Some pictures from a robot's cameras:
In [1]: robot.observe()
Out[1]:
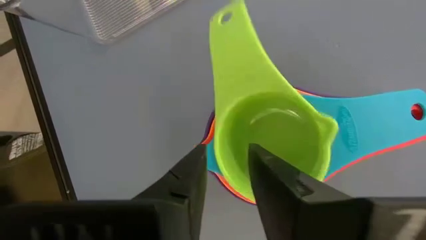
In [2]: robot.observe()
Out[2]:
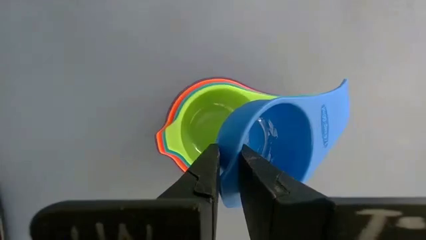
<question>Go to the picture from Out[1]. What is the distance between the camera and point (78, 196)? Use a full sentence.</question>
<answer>Looking through the camera, point (78, 196) is about 22.1 cm away.</answer>
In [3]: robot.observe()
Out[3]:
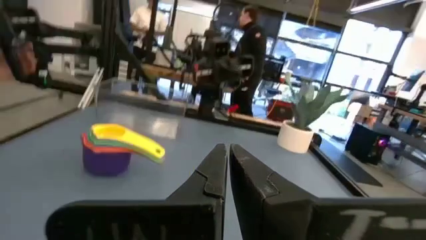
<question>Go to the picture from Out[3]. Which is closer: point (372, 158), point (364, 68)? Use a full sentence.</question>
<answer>Measured from the camera, the closer of point (372, 158) and point (364, 68) is point (372, 158).</answer>
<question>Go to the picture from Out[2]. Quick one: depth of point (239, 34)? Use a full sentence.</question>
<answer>The depth of point (239, 34) is 22.5 cm.</answer>
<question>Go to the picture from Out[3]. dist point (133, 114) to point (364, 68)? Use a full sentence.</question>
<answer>Measured point to point, point (133, 114) and point (364, 68) are 516.5 cm apart.</answer>
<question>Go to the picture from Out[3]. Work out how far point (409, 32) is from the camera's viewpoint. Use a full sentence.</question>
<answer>The estimated depth of point (409, 32) from the camera is 416.3 cm.</answer>
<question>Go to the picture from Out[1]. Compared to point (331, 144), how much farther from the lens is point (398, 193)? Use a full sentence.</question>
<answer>From the viewpoint, point (398, 193) is farther than point (331, 144) by approximately 4.5 cm.</answer>
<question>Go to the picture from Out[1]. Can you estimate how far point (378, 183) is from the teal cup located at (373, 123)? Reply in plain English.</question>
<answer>Straight-line distance, the teal cup located at (373, 123) to point (378, 183): 8.1 cm.</answer>
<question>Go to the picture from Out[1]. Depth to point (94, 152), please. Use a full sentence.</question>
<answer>The camera is separated from point (94, 152) by 21.8 cm.</answer>
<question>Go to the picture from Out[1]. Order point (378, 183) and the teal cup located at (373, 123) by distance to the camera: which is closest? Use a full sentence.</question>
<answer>Of the teal cup located at (373, 123) and point (378, 183), the one nearer the lens is the teal cup located at (373, 123).</answer>
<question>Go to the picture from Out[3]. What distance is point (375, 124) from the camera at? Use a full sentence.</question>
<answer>The camera depth at point (375, 124) is 354.4 cm.</answer>
